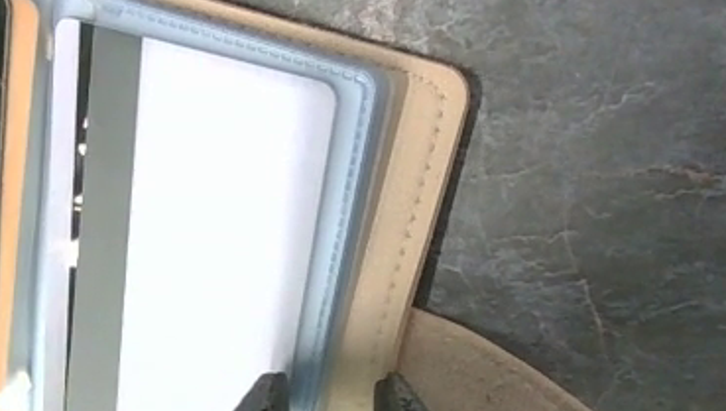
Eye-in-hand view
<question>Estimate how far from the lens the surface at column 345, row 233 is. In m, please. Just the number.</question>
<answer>0.142</answer>
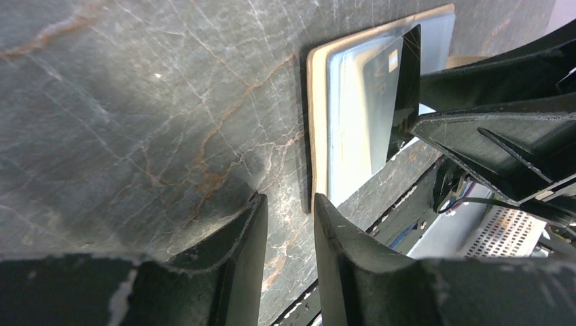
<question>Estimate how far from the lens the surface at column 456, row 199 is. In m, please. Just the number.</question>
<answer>0.441</answer>
